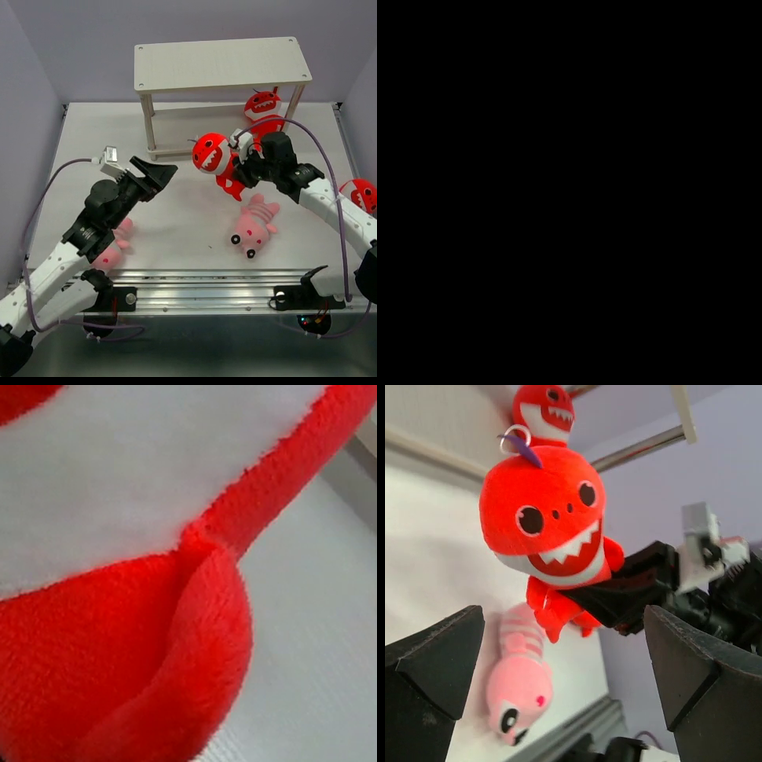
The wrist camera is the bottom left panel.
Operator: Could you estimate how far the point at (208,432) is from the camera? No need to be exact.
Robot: 8 centimetres
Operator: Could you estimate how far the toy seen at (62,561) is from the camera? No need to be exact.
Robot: 8 centimetres
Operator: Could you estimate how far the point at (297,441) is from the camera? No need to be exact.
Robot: 8 centimetres
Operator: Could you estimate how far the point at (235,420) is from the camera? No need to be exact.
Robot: 8 centimetres
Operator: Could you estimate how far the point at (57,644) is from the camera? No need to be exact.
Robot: 8 centimetres
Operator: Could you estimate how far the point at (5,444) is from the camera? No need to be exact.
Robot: 7 centimetres
